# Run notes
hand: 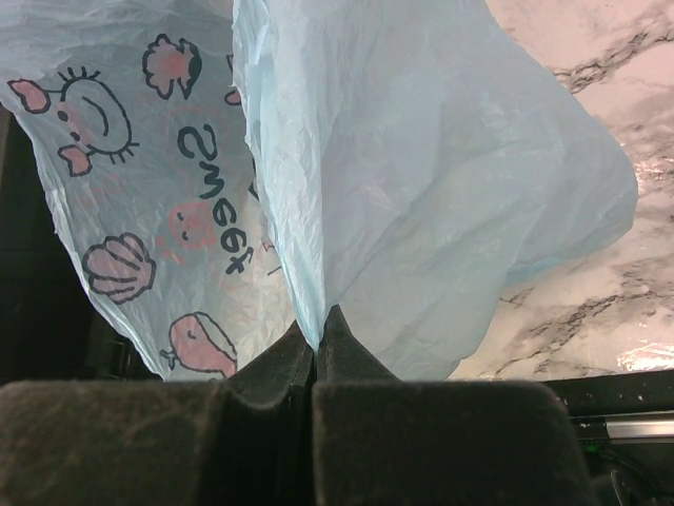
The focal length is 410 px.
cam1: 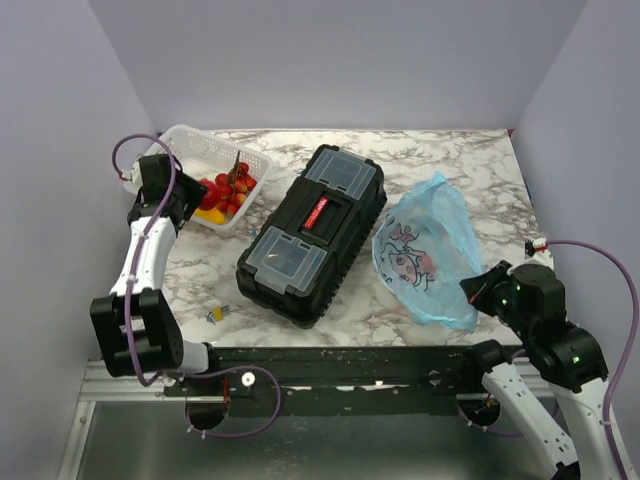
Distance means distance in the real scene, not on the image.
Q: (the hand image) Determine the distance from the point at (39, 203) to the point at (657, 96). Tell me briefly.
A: Around 42.1 centimeters.
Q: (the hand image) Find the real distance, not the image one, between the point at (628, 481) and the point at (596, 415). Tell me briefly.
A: 4.6 centimeters
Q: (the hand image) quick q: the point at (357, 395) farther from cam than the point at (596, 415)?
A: Nope.
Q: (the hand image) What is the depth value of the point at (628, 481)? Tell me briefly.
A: Close to 24.2 centimeters.
